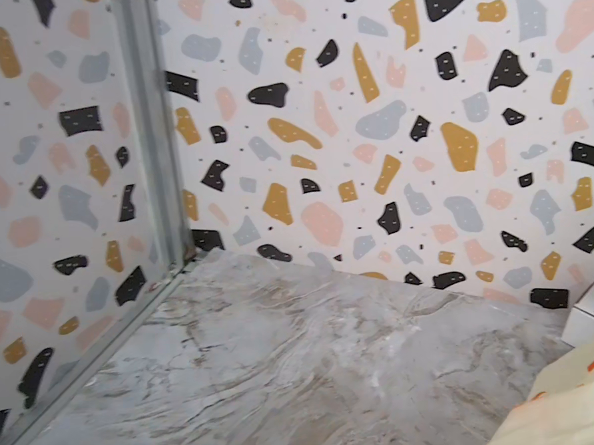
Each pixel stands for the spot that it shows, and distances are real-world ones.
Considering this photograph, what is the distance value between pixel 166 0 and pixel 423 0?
0.28m

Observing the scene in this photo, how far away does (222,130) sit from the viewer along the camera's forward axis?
2.042 feet

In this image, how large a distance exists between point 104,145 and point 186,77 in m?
0.12

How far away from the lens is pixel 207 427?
413mm

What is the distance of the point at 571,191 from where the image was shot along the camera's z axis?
505 millimetres

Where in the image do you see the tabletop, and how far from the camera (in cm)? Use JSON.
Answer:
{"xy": [244, 392], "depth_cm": 44.5}

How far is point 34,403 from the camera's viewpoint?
1.688ft

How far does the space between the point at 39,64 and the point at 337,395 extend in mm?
388

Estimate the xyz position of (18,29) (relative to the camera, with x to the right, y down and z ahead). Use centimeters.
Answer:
(-21.8, -14.4, 48.3)

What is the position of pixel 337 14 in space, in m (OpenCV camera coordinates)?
(0.050, -0.206, 0.526)

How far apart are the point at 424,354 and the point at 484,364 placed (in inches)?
2.77

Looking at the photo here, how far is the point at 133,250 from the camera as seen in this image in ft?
2.10

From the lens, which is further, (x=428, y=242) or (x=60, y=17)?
(x=428, y=242)

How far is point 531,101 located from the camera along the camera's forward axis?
0.49 m

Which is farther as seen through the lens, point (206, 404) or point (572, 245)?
point (572, 245)

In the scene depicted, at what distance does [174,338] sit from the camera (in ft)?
1.71

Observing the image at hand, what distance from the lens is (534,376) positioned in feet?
1.43

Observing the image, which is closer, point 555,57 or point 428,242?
point 555,57
